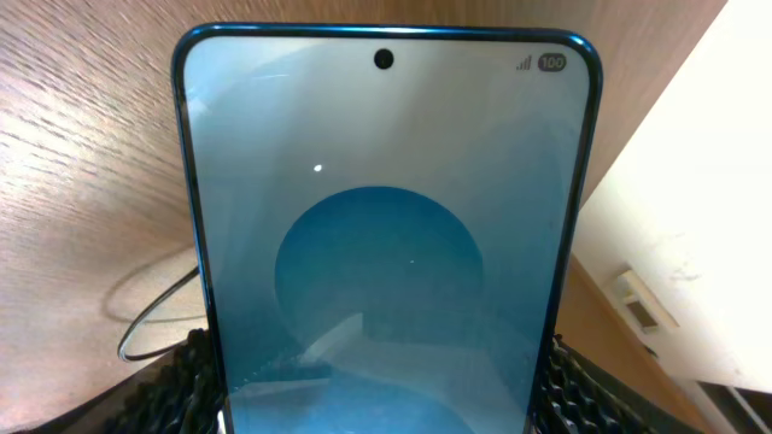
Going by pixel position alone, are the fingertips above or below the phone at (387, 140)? below
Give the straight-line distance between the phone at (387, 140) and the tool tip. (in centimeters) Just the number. 5.3
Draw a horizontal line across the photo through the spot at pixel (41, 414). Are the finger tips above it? yes
